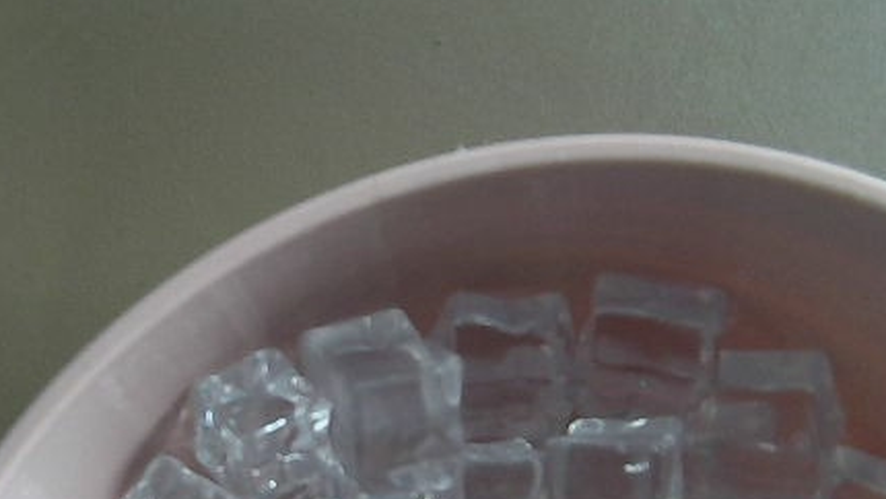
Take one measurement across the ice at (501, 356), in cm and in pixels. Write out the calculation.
True size ≈ 2.6 cm
Edges: (501, 297), (501, 438)
Apparent size = 438 - 297 = 141 px
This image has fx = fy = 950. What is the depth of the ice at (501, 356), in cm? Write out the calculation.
Depth = focal length · true size / apparent size = 950 · 2.6 / 141 = 17.5 cm
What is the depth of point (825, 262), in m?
0.142
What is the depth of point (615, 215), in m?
0.143
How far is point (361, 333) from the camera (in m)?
0.170
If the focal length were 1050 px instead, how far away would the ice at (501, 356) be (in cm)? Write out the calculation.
Depth = focal length · true size / apparent size = 1050 · 2.6 / 141 = 19.4 cm
